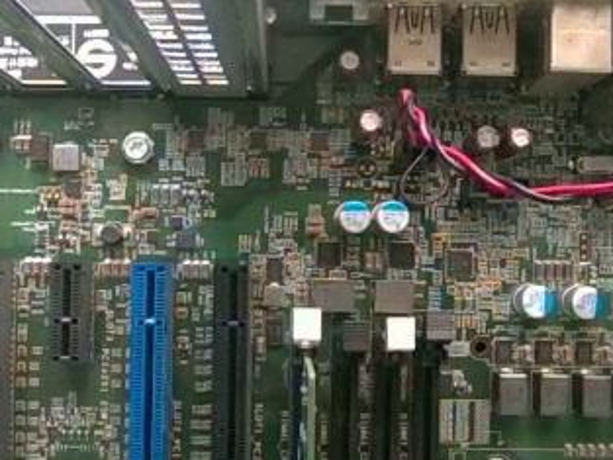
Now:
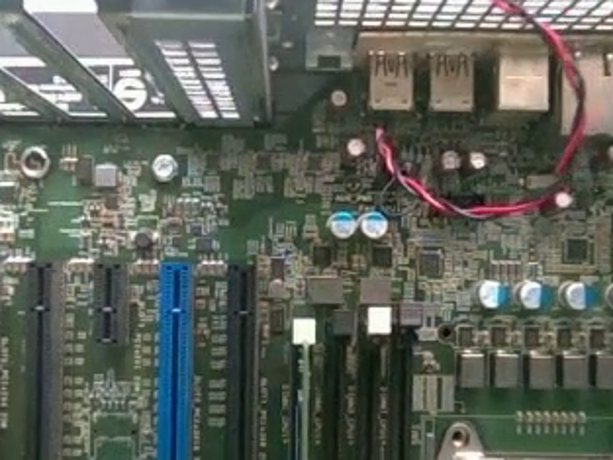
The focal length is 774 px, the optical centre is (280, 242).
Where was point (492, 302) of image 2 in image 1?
[537, 310]
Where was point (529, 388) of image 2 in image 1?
[582, 415]
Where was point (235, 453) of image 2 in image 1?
out of view
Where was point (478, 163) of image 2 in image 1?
[521, 140]
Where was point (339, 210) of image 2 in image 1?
[350, 198]
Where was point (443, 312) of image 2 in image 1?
[476, 322]
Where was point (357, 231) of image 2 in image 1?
[372, 224]
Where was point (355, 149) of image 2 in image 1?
[369, 123]
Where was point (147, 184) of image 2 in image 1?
[117, 168]
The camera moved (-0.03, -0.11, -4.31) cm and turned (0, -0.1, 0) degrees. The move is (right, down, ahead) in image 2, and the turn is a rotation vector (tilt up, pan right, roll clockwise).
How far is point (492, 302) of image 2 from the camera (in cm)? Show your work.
Match in image 1: (537, 310)
Lens distortion: small
Corrected for the turn = (537, 310) rotated by (0, 0.1, 0) degrees = (539, 310)
Disparity in x = 539 - 492 = 47 px
Pixels from centre = 539 - 280 = 259 px
Depth = (focal length * move right - pixels from centre * move ahead) / disparity = (774 * (-0.03) - 259 * (-4.31)) / 47 = (-23.22 - (-1116.29)) / 47 = 1093.07 / 47 = 23.3 cm
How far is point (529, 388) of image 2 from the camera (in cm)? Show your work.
Match in image 1: (582, 415)
Lens distortion: small
Corrected for the turn = (582, 415) rotated by (0, 0.1, 0) degrees = (584, 415)
Disparity in x = 584 - 529 = 55 px
Pixels from centre = 584 - 280 = 304 px
Depth = (focal length * move right - pixels from centre * move ahead) / disparity = (774 * (-0.03) - 304 * (-4.31)) / 55 = (-23.22 - (-1310.24)) / 55 = 1287.02 / 55 = 23.4 cm
